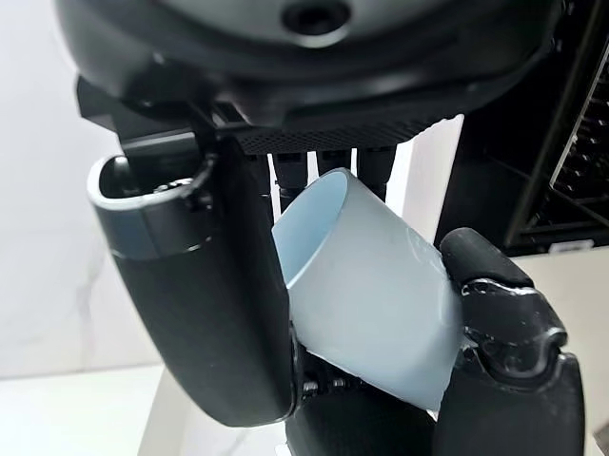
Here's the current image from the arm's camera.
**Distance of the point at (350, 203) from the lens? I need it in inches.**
3.4 in

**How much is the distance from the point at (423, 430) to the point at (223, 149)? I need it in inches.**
5.3 in

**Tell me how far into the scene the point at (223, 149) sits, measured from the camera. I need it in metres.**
0.060 m

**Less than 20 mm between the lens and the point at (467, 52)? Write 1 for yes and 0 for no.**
0

